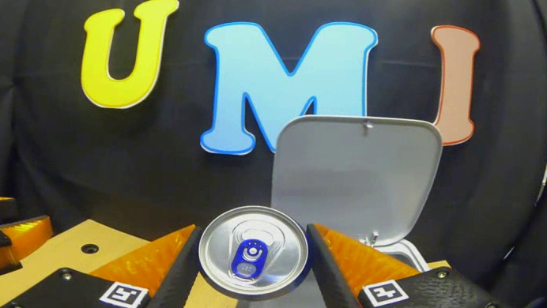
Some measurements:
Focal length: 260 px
Of the spot at pixel (x=54, y=49) and the spot at pixel (x=403, y=158), the one with the larger depth is the spot at pixel (x=54, y=49).
The depth of the spot at pixel (x=225, y=28) is 0.43 meters.
From where the picture was taken, the spot at pixel (x=432, y=222) is about 0.52 meters away.
Looking through the camera, the spot at pixel (x=80, y=67) is about 0.49 meters away.
